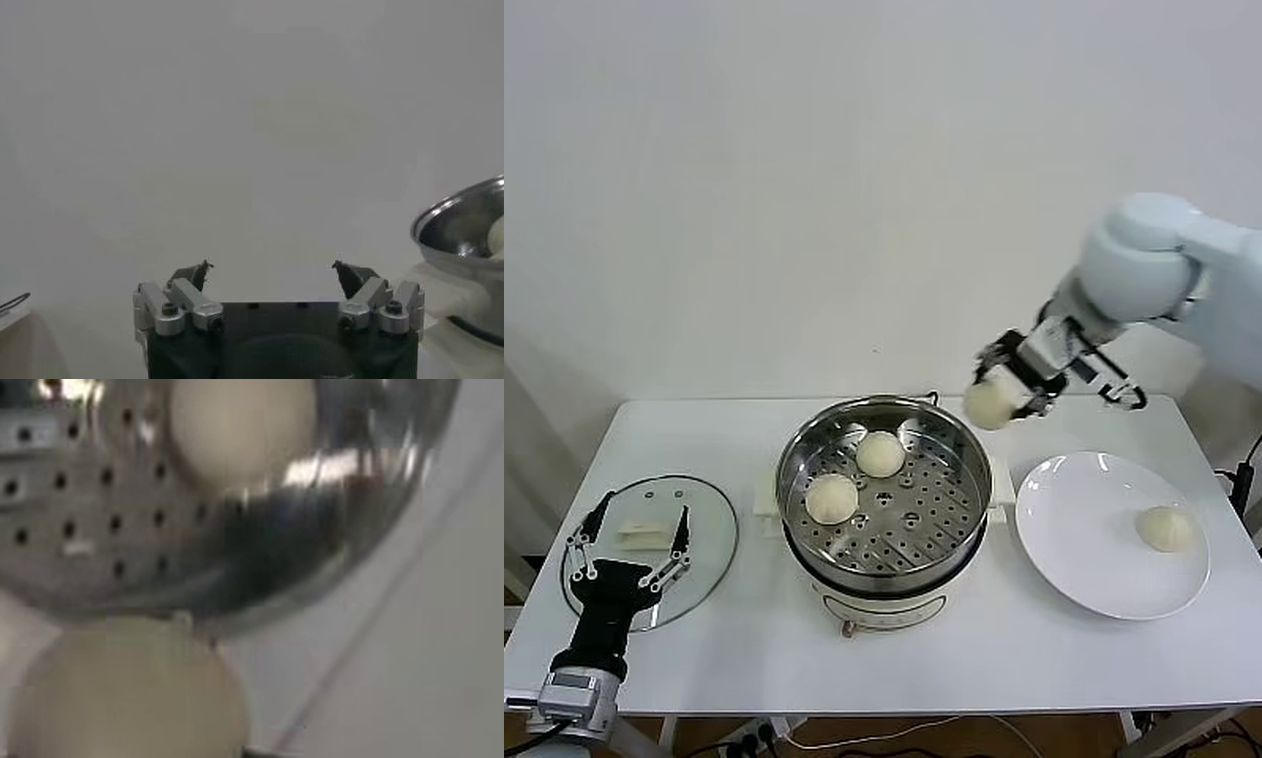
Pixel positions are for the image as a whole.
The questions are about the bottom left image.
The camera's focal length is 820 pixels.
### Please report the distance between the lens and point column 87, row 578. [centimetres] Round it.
39cm.

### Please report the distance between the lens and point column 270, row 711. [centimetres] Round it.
66cm.

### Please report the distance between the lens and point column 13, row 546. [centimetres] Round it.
37cm.

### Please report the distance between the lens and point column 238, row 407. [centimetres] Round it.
39cm.

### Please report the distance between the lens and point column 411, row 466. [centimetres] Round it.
40cm.

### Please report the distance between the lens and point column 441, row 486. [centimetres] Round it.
72cm.

